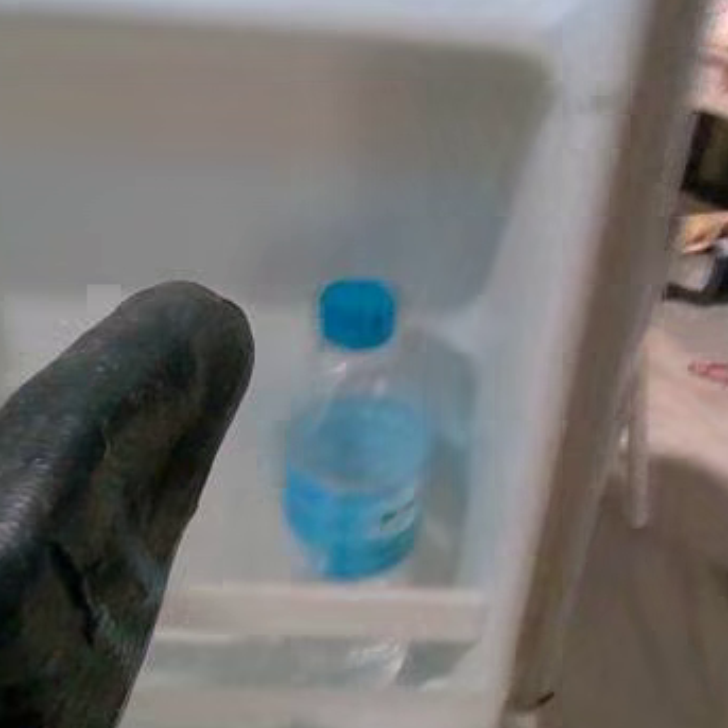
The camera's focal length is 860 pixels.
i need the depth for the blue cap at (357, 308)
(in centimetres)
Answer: Close to 30 centimetres.
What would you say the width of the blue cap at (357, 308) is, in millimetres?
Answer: 27 millimetres wide.
